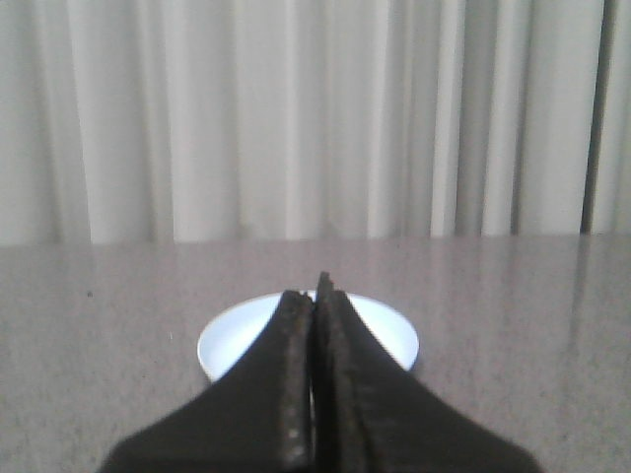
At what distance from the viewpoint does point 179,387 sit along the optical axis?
1.222 ft

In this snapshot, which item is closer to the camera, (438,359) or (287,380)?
(287,380)

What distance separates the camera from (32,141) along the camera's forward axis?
0.742 m

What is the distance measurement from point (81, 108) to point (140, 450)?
0.753 metres

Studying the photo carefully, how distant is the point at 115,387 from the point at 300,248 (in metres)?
0.393

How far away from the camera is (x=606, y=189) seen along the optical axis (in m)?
0.779

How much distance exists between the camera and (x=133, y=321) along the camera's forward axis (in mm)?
487

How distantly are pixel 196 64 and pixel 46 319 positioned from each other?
15.84 inches

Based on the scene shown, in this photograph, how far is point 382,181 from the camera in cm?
75.9

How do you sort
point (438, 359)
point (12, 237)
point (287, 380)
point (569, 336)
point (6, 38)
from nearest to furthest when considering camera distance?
point (287, 380) → point (438, 359) → point (569, 336) → point (6, 38) → point (12, 237)

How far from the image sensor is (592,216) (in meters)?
0.792

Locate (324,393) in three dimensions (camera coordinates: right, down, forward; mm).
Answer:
(2, 35, 94)

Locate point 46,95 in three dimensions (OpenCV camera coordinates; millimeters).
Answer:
(-408, -181, 739)

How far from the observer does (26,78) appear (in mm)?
720

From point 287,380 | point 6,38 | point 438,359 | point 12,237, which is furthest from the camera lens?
point 12,237

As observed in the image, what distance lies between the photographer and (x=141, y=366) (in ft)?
1.326

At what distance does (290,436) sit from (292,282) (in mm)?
532

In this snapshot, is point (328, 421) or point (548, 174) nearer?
point (328, 421)

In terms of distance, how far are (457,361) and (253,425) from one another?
0.374 metres

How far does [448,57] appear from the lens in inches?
28.45

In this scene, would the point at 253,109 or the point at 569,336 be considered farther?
the point at 253,109

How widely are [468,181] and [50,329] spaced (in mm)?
618

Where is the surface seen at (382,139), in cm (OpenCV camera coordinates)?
(10.1, -11.5, 74.2)
